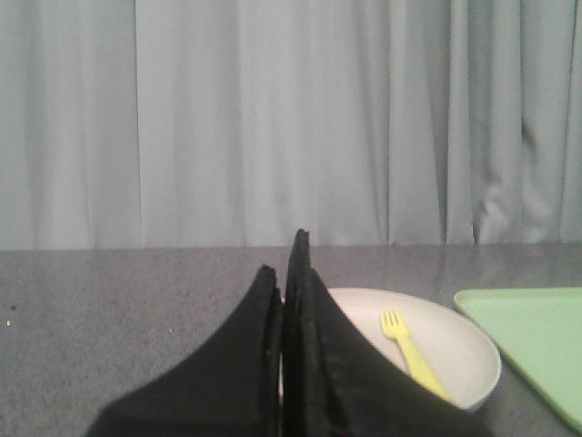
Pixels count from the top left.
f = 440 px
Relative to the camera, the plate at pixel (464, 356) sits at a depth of 407mm.
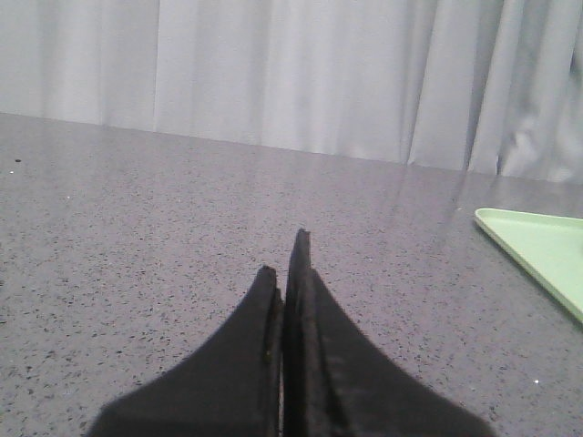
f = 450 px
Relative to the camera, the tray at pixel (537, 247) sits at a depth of 468mm.
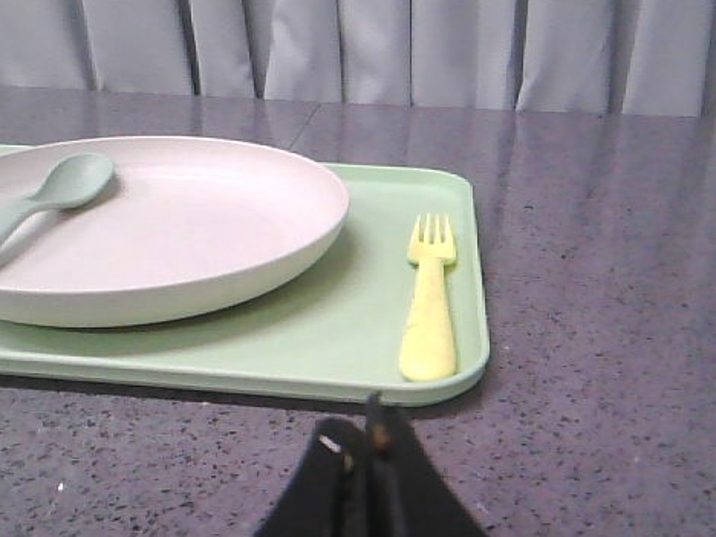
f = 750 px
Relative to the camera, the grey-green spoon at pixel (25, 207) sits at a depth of 400mm.
